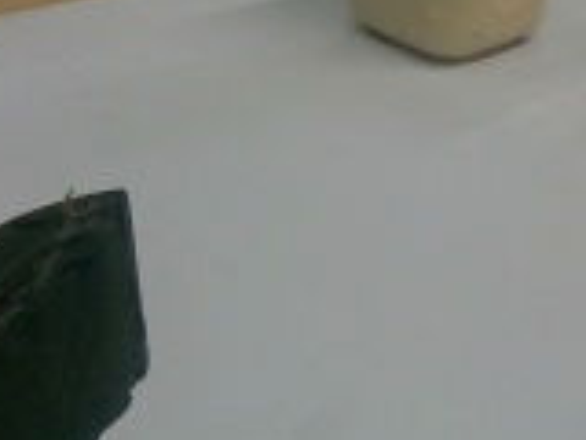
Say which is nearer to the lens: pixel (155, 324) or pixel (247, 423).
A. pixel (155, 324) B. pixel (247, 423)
B.
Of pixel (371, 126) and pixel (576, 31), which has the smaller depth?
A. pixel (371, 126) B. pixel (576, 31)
A.
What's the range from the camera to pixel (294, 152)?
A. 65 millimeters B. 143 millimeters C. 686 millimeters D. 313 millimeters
D.
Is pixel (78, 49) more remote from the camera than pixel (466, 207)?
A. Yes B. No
A.
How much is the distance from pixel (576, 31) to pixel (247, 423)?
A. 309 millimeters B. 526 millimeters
A.
